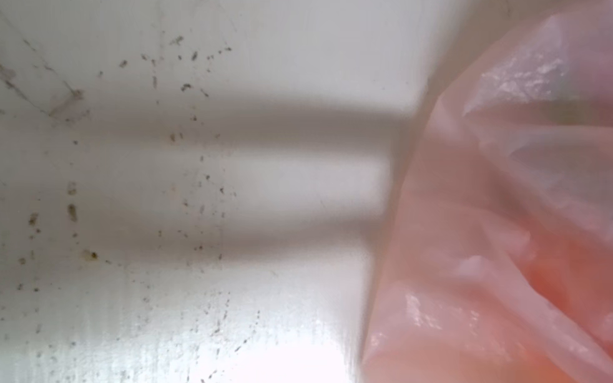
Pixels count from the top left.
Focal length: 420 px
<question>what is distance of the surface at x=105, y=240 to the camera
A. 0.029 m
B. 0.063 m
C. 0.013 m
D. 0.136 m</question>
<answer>D</answer>
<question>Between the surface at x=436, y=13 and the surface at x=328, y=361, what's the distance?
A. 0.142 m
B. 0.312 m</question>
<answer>A</answer>
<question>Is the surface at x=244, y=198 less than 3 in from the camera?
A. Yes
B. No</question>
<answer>B</answer>
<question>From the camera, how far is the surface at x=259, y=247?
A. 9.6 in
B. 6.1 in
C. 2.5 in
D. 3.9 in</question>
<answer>B</answer>
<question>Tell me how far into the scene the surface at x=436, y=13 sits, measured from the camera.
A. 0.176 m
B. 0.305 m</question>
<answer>A</answer>
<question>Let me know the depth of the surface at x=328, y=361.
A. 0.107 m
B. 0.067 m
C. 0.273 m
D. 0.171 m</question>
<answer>D</answer>
